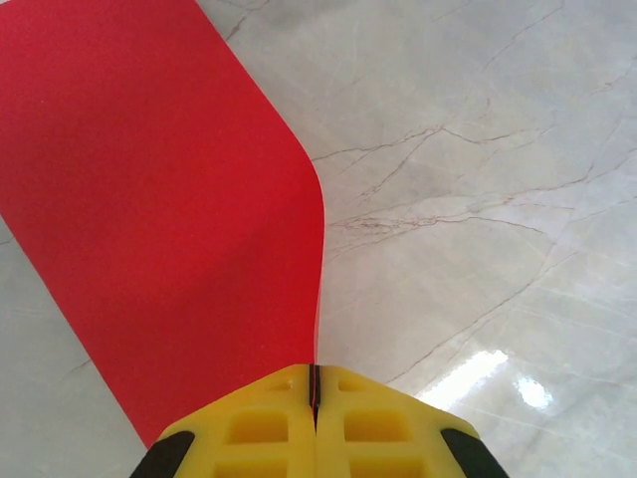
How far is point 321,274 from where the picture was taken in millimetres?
141

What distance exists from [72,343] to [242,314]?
5.7 centimetres

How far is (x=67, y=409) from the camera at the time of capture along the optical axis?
0.127 m

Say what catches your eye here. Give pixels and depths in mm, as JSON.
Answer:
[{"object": "red paper", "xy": [159, 199], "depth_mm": 136}]

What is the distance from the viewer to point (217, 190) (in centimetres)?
13.9

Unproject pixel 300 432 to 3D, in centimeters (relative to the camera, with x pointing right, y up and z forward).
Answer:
(-0.2, -3.1, 6.2)

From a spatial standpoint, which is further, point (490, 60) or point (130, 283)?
point (490, 60)

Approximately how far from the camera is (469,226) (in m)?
0.150

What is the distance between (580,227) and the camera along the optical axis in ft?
0.506

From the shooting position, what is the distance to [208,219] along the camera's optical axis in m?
0.137

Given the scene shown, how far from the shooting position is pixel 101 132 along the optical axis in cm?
13.7

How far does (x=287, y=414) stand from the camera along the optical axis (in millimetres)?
69

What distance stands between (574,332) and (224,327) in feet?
0.432

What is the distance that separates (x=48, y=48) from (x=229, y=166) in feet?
0.254

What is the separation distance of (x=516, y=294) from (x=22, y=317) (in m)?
0.176

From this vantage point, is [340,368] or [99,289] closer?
[340,368]

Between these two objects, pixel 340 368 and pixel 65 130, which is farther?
pixel 65 130

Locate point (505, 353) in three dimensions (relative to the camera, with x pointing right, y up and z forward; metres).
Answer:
(0.072, -0.042, 0.144)
